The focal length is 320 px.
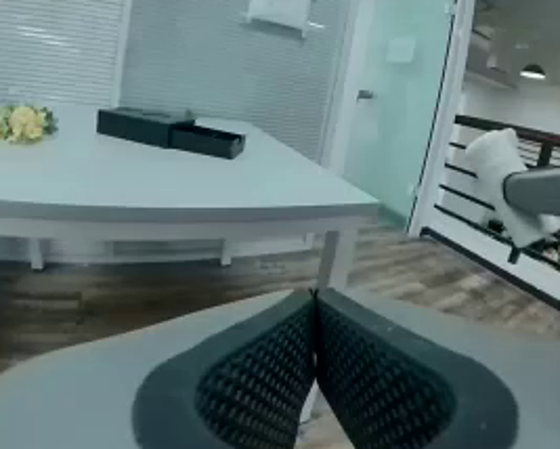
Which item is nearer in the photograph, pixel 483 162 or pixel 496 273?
pixel 483 162

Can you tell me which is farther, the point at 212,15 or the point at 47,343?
the point at 212,15

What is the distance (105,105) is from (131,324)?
0.925m

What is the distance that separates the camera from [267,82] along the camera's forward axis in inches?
59.50

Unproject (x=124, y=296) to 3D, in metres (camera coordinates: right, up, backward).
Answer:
(-0.685, -0.341, -1.397)

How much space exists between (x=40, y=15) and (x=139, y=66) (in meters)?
0.487

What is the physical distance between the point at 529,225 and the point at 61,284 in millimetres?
1674

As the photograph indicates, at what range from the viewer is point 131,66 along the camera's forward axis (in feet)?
4.048

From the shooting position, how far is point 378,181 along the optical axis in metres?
2.486

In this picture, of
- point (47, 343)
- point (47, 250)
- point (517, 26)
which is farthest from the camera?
point (517, 26)

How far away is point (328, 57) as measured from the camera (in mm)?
1576

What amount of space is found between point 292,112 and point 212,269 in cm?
95.1

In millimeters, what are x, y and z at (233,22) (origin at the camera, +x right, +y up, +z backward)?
(-243, 950, -1306)

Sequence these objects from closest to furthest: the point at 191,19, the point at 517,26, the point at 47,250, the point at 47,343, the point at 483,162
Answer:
the point at 483,162 → the point at 47,343 → the point at 191,19 → the point at 47,250 → the point at 517,26

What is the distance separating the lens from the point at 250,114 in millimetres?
1557

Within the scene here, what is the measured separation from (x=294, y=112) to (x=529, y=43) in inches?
130.22

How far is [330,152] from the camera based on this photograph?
72.46 inches

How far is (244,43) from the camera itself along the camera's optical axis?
1.374 meters

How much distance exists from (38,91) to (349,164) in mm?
2106

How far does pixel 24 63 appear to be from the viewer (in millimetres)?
1044

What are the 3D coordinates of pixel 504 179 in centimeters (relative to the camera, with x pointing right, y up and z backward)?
(15.7, 2.5, -19.1)

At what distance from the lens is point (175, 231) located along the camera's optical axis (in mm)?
546

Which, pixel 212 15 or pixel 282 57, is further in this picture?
pixel 282 57
